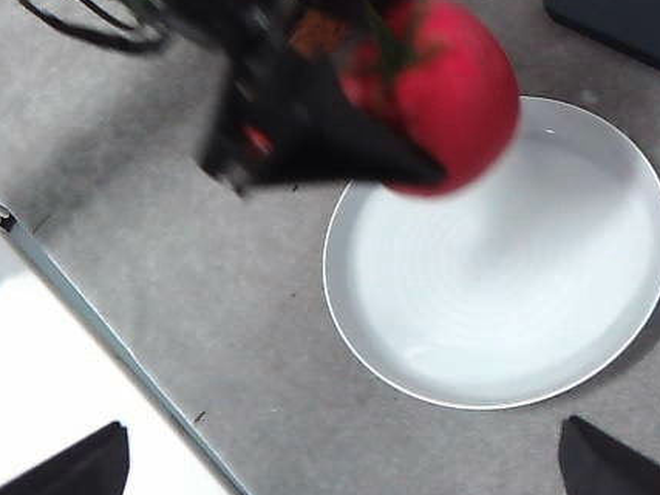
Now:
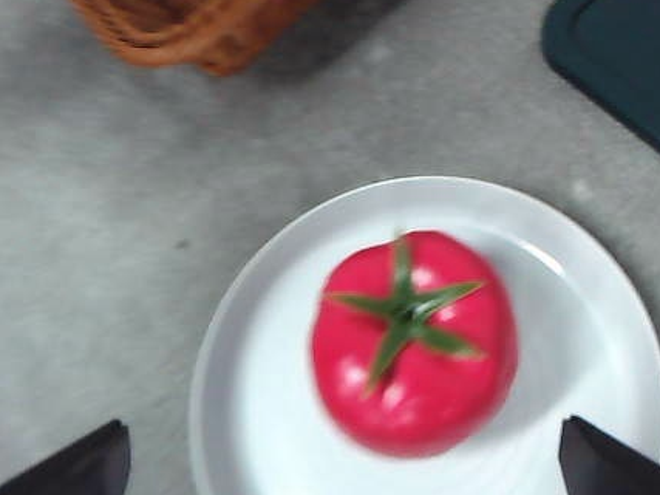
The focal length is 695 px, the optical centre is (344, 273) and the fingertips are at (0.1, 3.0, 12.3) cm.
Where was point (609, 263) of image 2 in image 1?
[614, 131]
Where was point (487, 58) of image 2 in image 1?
[505, 21]
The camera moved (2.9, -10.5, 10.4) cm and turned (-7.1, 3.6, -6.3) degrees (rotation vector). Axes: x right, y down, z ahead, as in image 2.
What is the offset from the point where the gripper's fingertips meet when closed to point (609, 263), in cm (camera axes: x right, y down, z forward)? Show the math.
Same point in image 1: (614, 131)
Lens distortion: small
Without the rotation = (614, 131) rotated by (7.1, -3.6, 6.3) degrees = (591, 72)
Disparity in y = 72 - 263 = -191 px
Pixels from centre = 72 - 273 = -201 px
Depth = (focal length * move down - pixels from centre * move ahead) / disparity = (695 * (-10.5) - (-201) * 10.4) / (-191) = (-7297.5 - (-2090.4)) / (-191) = -5207.1 / (-191) = 27.3 cm
Right of the camera = (x - centre x) * depth / focal length = (609 - 344) * 27.3 / 695 = 10.4 cm
Down from the camera = (y - centre y) * depth / focal length = (263 - 273) * 27.3 / 695 = -0.4 cm
From the fingertips = (right, down, depth) - fingertips = (10.4, -0.4, 27.3) - (0.1, 3.0, 12.3) = (10.3, -3.4, 15.0) cm
Would the fingertips close on that exact spot? no
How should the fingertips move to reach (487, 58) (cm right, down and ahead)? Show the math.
Same point in image 1: (505, 21)
Lens distortion: small
Without the rotation = (505, 21) rotated by (7.1, -3.6, 6.3) degrees = (499, -59)
Disparity in y = -59 - 58 = -117 px
Pixels from centre = -59 - 273 = -332 px
Depth = (focal length * move down - pixels from centre * move ahead) / disparity = (695 * (-10.5) - (-332) * 10.4) / (-117) = (-7297.5 - (-3452.8)) / (-117) = -3844.7 / (-117) = 32.9 cm
Right of the camera = (x - centre x) * depth / focal length = (487 - 344) * 32.9 / 695 = 6.8 cm
Down from the camera = (y - centre y) * depth / focal length = (58 - 273) * 32.9 / 695 = -10.2 cm
From the fingertips = (right, down, depth) - fingertips = (6.8, -10.2, 32.9) - (0.1, 3.0, 12.3) = (6.7, -13.2, 20.6) cm
Would the fingertips close on that exact spot? no
